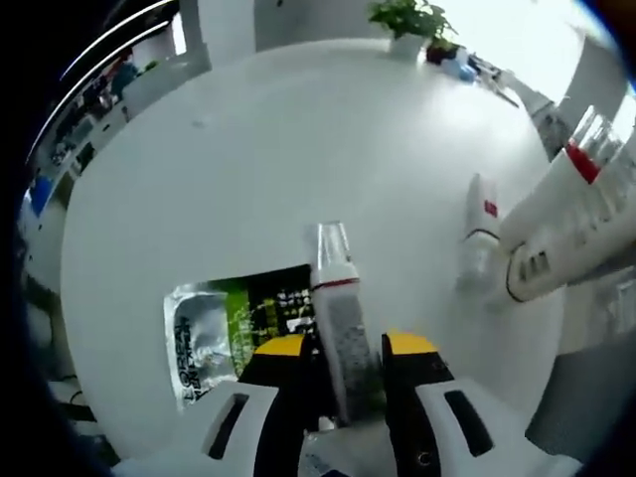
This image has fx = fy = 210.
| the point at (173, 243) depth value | 15.2cm |
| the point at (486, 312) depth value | 13.5cm |
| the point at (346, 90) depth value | 30.3cm |
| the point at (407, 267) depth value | 15.2cm |
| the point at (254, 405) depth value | 4.8cm |
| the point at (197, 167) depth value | 20.0cm |
